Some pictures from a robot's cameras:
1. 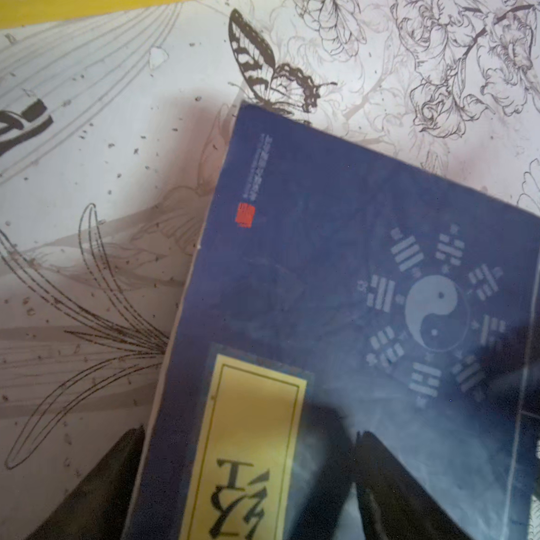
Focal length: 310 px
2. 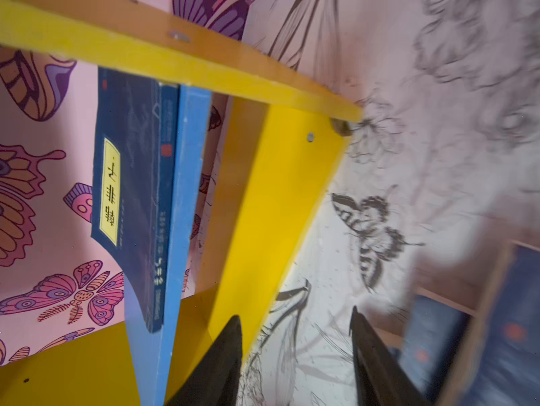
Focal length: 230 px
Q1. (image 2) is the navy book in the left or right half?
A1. left

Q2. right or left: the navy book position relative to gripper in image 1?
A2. right

